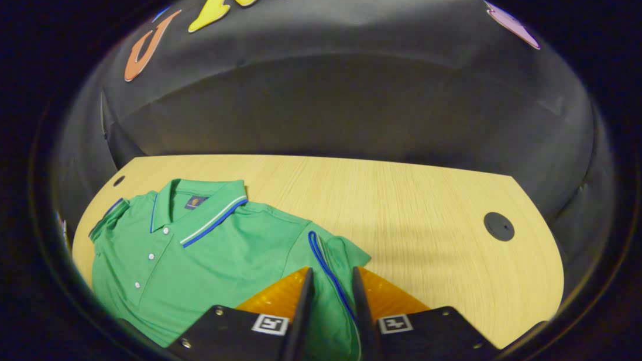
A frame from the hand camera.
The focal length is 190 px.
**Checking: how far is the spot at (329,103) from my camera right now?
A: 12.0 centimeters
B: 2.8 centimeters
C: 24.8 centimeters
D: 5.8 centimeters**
C

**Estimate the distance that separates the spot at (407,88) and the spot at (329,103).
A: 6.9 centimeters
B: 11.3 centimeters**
B

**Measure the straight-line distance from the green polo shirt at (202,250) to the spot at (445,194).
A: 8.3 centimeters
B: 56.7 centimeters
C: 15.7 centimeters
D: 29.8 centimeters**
D

